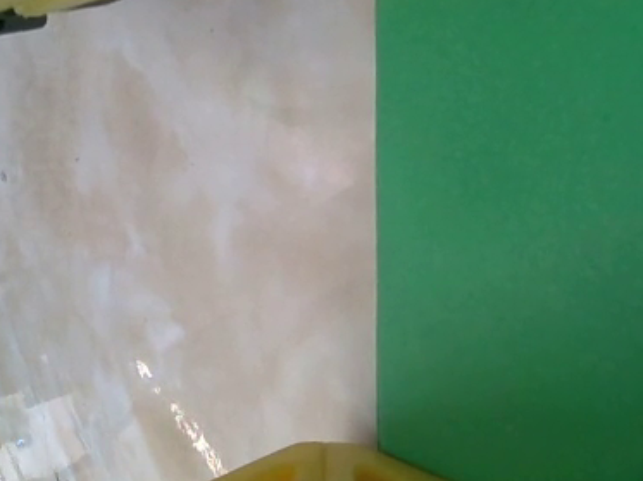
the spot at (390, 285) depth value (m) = 0.084
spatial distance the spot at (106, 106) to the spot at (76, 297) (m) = 0.052
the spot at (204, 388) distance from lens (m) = 0.125
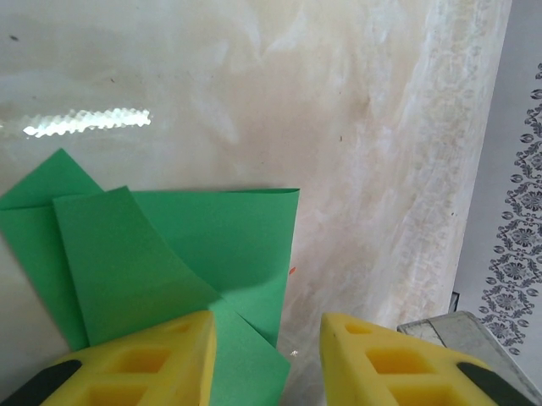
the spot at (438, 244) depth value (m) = 0.351
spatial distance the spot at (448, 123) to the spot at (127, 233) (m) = 0.281
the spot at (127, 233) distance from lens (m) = 0.068
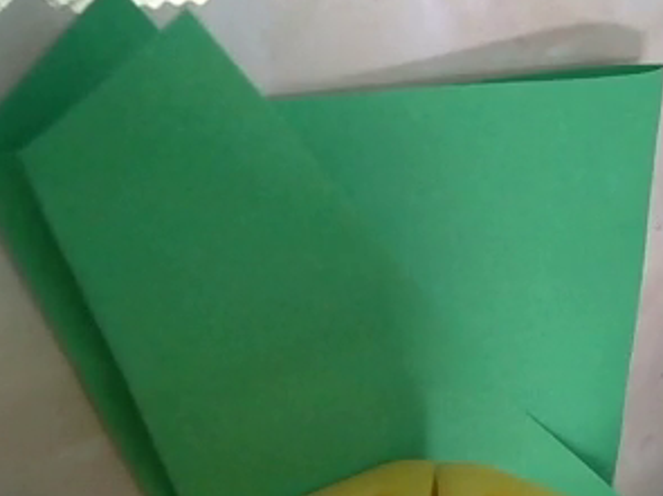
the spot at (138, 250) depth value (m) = 0.066
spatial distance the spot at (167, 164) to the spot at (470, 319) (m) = 0.042
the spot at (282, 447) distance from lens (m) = 0.081
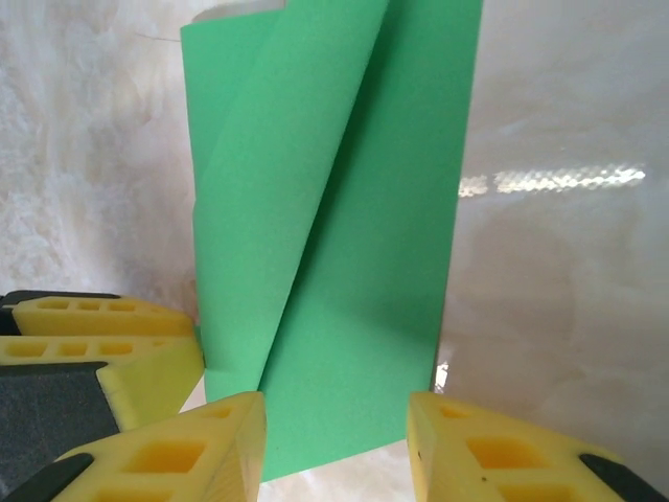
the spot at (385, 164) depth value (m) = 0.093
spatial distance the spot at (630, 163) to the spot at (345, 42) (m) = 0.060
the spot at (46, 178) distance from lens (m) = 0.256
